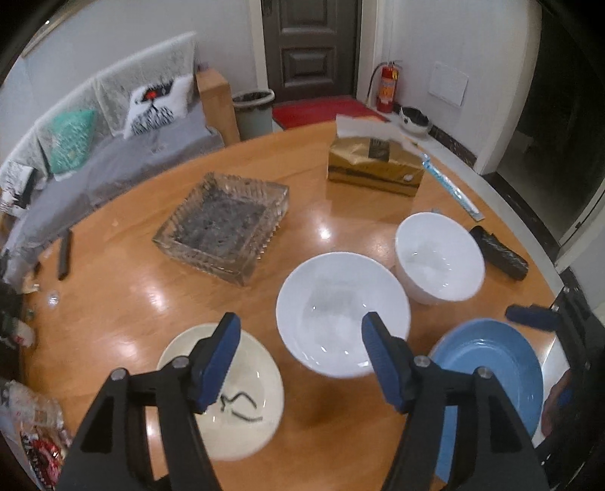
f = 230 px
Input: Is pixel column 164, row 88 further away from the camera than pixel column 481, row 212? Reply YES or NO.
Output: YES.
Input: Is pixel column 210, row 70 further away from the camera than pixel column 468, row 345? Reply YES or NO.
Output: YES.
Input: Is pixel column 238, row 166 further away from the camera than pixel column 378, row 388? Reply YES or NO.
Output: YES.
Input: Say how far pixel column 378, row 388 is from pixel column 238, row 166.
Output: Roughly 43.6 centimetres.
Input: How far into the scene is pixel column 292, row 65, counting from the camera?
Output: Roughly 141.3 centimetres.
